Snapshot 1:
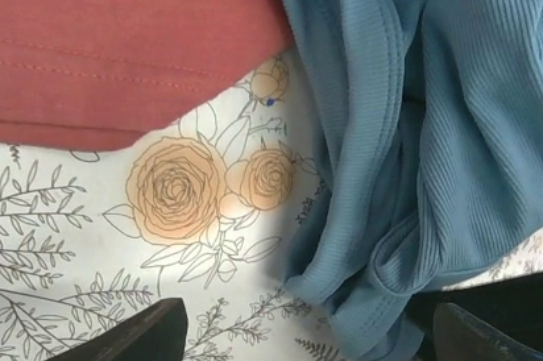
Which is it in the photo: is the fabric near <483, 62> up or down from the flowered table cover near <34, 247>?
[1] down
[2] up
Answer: [2] up
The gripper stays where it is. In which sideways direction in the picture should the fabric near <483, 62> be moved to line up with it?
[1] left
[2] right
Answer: [1] left
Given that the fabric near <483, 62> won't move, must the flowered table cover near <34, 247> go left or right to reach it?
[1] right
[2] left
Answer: [1] right
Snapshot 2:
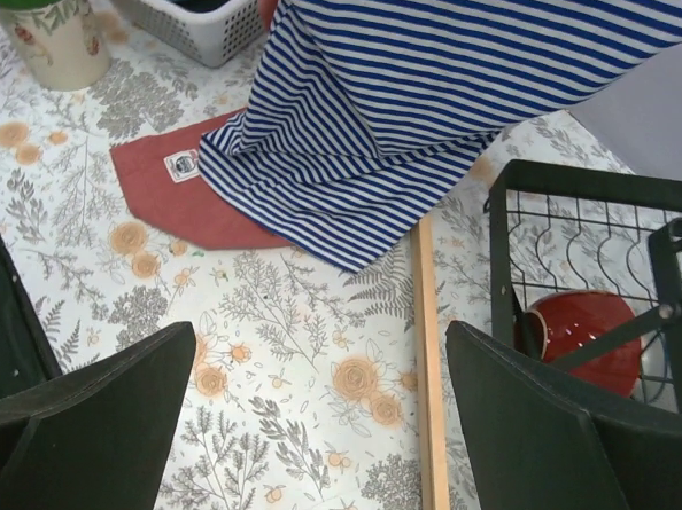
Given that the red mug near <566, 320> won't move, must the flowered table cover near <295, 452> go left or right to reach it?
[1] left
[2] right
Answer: [2] right
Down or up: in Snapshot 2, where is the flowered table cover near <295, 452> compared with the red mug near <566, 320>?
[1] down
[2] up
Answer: [1] down
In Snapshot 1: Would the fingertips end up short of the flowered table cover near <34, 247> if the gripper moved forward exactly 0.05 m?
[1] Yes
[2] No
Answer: [2] No
